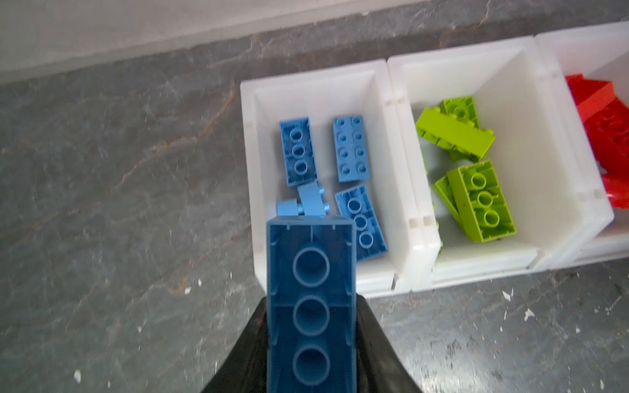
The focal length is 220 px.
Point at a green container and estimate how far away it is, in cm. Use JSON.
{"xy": [459, 51], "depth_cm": 17.6}
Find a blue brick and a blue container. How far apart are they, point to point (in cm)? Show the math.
Blue brick: at (311, 289), depth ≈ 7.6 cm
Blue container: at (322, 95), depth ≈ 19.1 cm
Offset across the image ≈ 10.7 cm
Depth offset = 19.1 − 7.6 = 11.5 cm
Straight-line distance = √(offset across the image² + depth offset²) = √(10.7² + 11.5²) = 15.7 cm
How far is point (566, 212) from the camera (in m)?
0.163
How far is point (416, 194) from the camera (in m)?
0.159
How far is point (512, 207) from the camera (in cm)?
20.8
